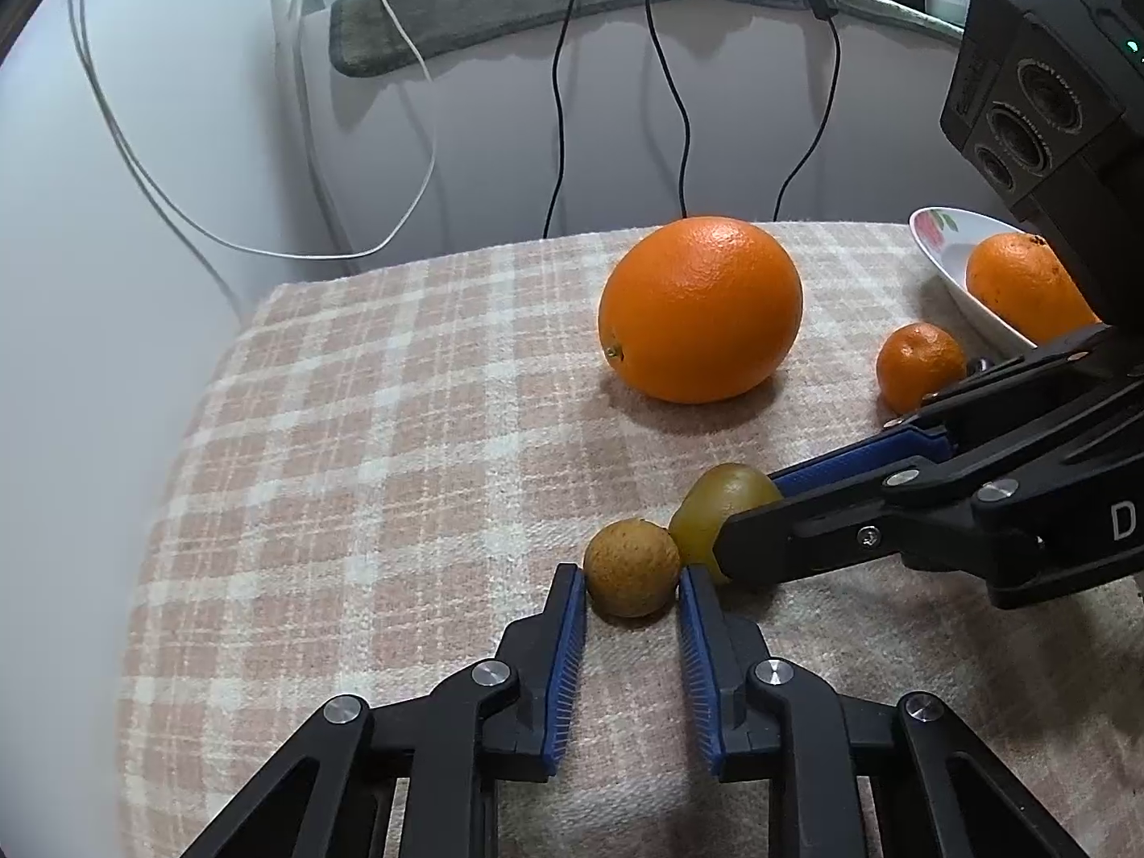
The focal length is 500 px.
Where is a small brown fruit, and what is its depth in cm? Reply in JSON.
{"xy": [631, 567], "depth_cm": 11.6}
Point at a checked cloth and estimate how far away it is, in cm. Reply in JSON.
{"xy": [361, 433], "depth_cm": 16.9}
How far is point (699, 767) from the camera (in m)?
0.099
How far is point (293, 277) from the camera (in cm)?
30.5
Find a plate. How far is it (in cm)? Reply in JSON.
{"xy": [945, 251], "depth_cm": 23.6}
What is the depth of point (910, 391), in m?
0.159
